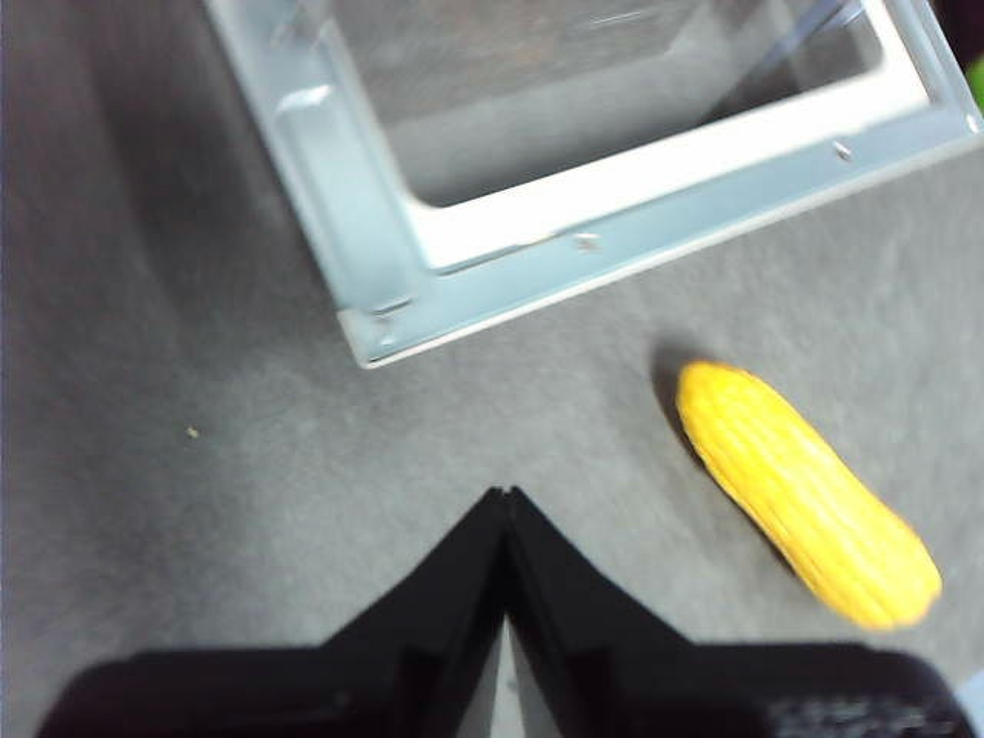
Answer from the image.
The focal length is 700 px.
Could you work out how far sideways the hand has to go to line up with the corn?
A) right: 11.3 centimetres
B) left: 11.3 centimetres
Answer: A
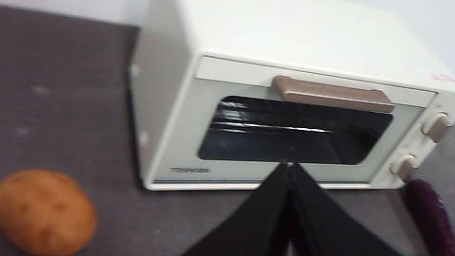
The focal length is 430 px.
Could you work out how far sideways the hand has to go to line up with the potato?
A) right: 20.0 centimetres
B) left: 20.0 centimetres
Answer: B
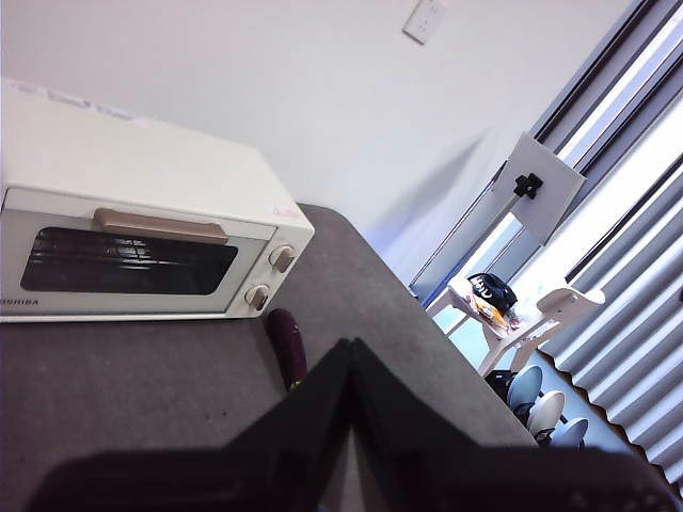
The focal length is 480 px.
Could you work out how far sideways the hand has to go to line up with the oven?
A) left: 21.0 centimetres
B) right: 21.0 centimetres
Answer: A
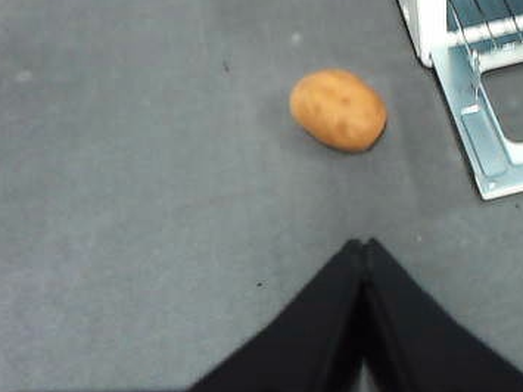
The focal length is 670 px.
Could you work out how far sideways the hand has to go to line up with the potato?
A) left: 2.1 centimetres
B) right: 2.1 centimetres
Answer: A
